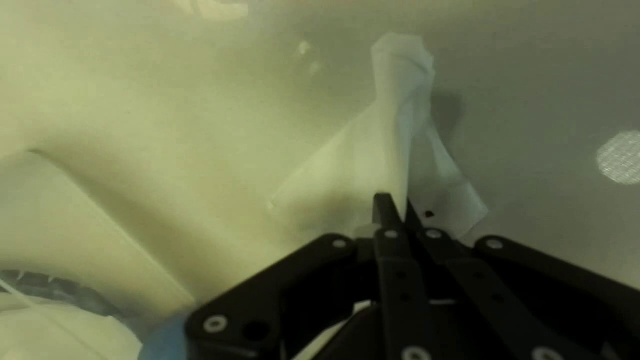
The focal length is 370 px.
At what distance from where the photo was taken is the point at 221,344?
0.08m

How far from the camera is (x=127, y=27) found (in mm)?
141

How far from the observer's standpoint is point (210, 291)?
198 millimetres

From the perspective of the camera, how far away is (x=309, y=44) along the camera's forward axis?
0.15 metres

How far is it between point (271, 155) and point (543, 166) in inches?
4.97

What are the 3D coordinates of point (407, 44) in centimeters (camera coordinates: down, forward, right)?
(-5.4, 14.5, 3.4)

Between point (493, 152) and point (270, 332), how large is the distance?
0.13 metres

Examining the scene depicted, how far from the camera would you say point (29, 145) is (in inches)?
6.27

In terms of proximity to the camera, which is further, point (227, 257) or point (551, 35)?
point (227, 257)

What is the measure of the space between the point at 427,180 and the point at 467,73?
4.9 cm

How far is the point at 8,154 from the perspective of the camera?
0.527 ft

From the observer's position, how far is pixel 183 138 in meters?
0.16

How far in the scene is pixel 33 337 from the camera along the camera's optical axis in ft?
0.68

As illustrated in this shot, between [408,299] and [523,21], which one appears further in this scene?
[523,21]

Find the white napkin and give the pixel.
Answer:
(392, 125)

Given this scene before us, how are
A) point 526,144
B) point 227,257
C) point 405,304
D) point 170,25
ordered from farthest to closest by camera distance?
point 227,257, point 526,144, point 170,25, point 405,304

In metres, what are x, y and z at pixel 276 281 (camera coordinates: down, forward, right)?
(0.027, 0.101, -0.012)

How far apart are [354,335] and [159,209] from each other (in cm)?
12.6
